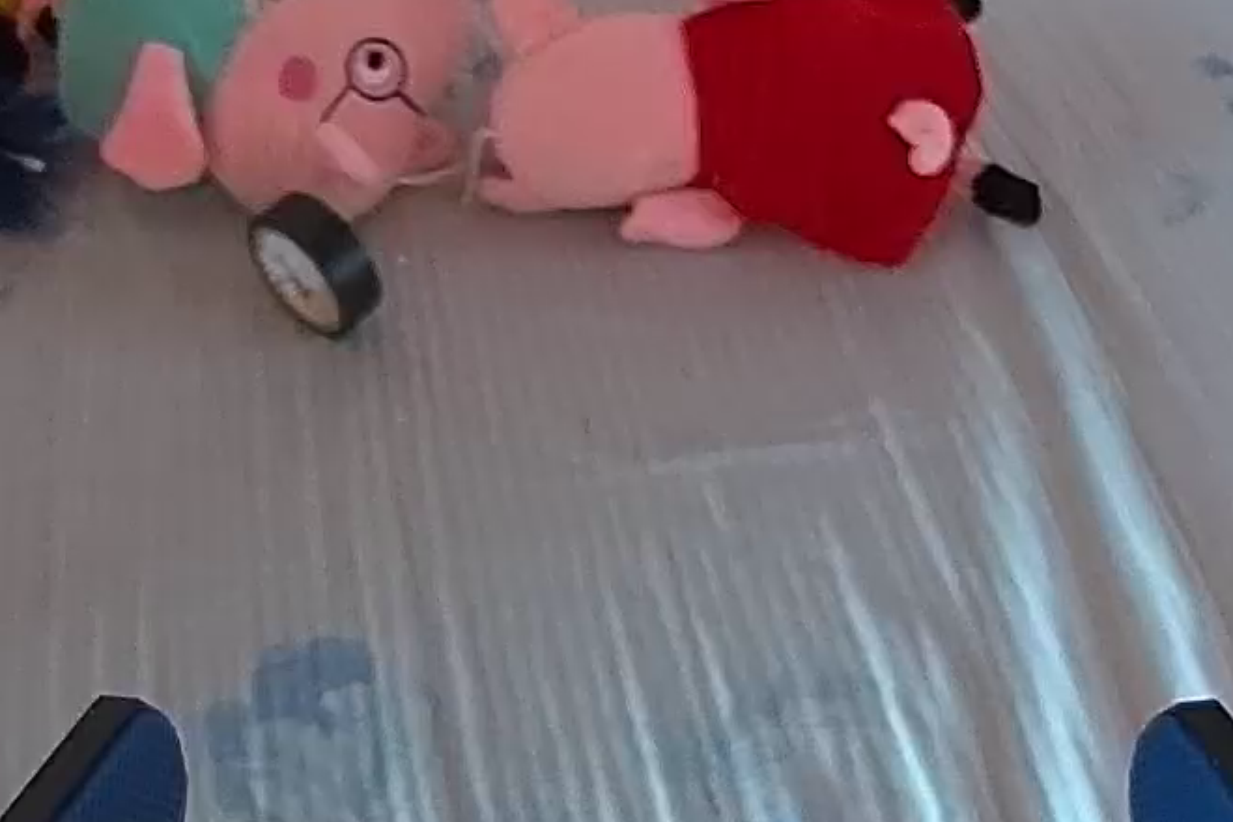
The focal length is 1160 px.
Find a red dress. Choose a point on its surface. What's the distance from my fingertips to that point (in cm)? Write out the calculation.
Where the fingertips would meet: at (681, 681), depth: about 12.9 cm
Red dress: at (800, 77), depth: about 40.2 cm
Ahead = object depth - fingertip depth = 40.2 - 12.9 = 27.3 cm
Right of the fingertips: about 4.5 cm
Down from the fingertips: about -13.9 cm
Straight-line distance = sqrt(ahead^2 + right^2 + down^2) = sqrt(27.3^2 + 4.5^2 + (-13.9)^2) = 31.0 cm
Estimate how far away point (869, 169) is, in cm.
41.1
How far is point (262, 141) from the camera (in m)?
0.415
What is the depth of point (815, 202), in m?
0.425
